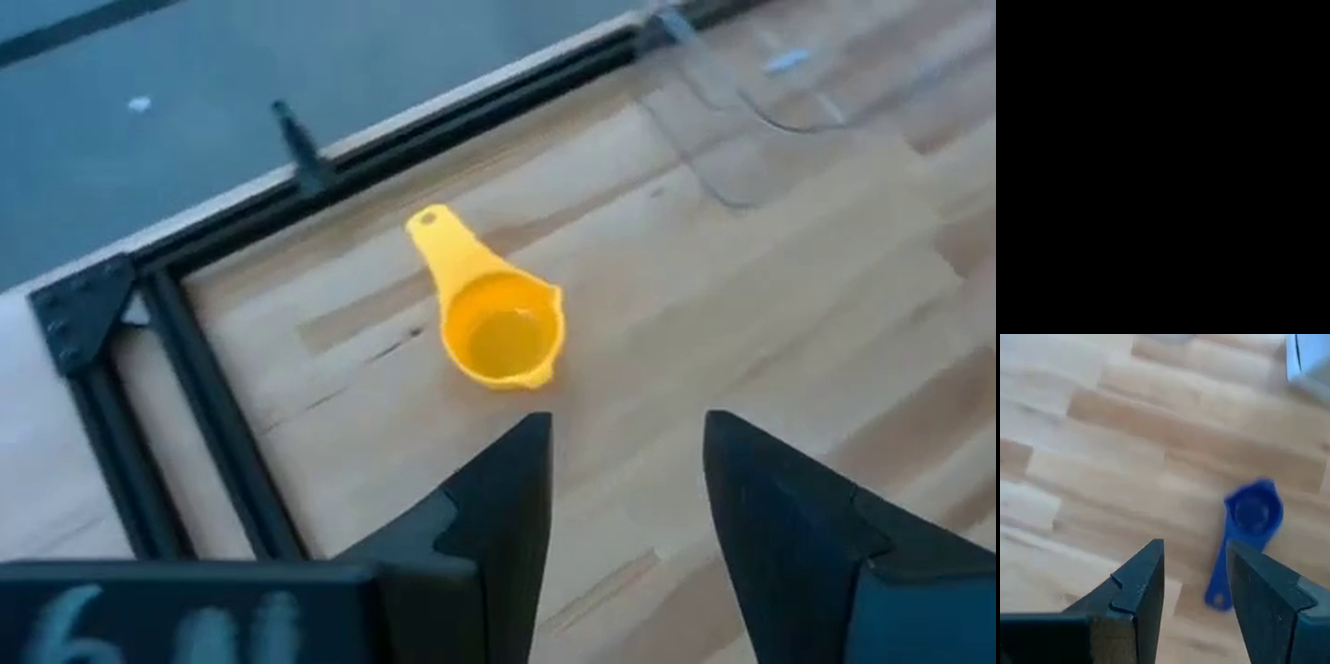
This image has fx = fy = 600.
Work out how far the yellow cup at (x=498, y=333) is from the camera's viewpoint. Answer: 39.3 cm
Left or right of the gripper: the yellow cup at (x=498, y=333)? Answer: left
